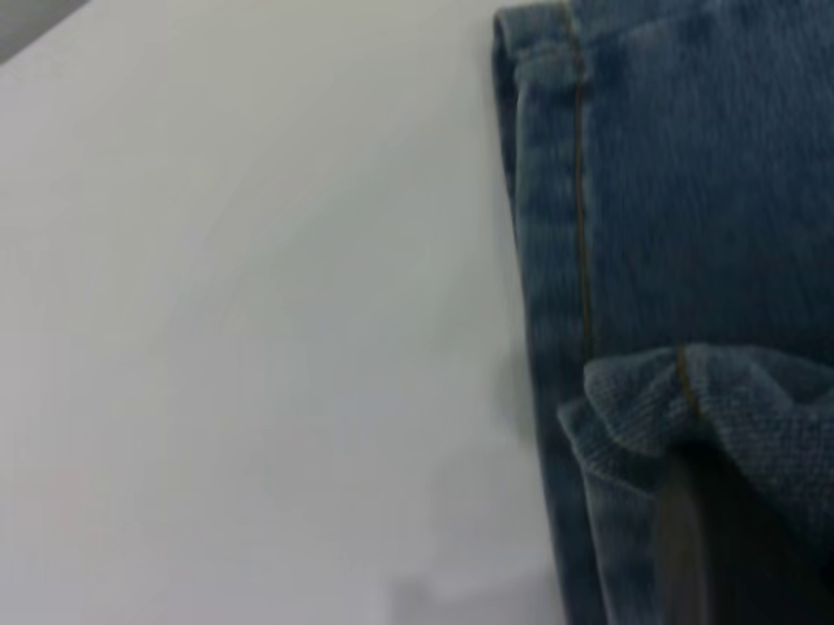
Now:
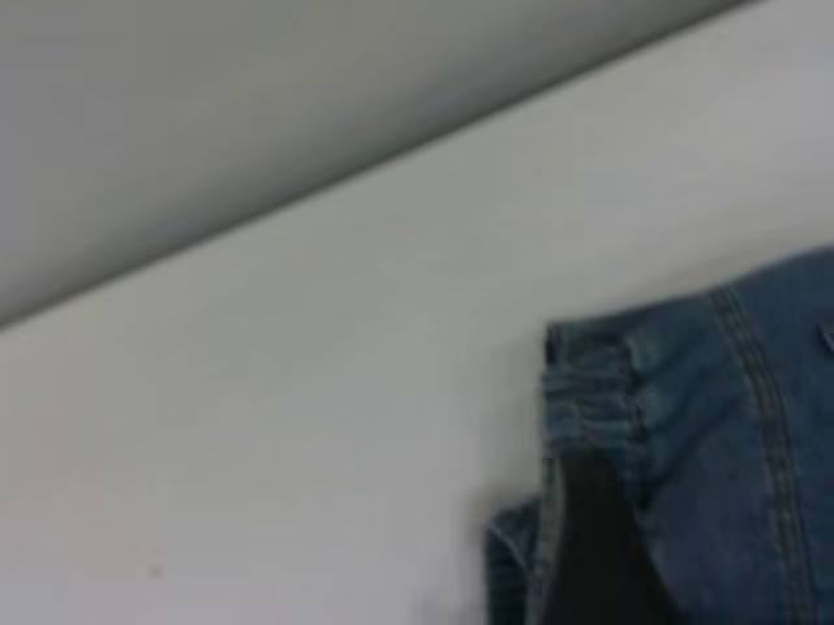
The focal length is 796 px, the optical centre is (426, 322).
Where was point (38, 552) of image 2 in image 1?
out of view
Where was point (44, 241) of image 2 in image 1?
out of view
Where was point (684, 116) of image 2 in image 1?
out of view
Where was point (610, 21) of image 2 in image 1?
out of view
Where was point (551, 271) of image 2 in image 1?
out of view
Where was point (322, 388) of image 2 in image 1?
[335, 155]
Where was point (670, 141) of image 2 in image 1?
out of view
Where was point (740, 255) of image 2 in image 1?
out of view
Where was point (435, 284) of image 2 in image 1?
out of view
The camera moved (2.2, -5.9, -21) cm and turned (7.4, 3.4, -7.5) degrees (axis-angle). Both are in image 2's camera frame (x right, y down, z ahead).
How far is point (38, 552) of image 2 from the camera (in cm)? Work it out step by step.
In image 1: out of view, so can't triangulate
Depth ≈ 43.2 cm
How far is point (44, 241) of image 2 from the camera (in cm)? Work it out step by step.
In image 1: out of view, so can't triangulate
Depth ≈ 54.6 cm
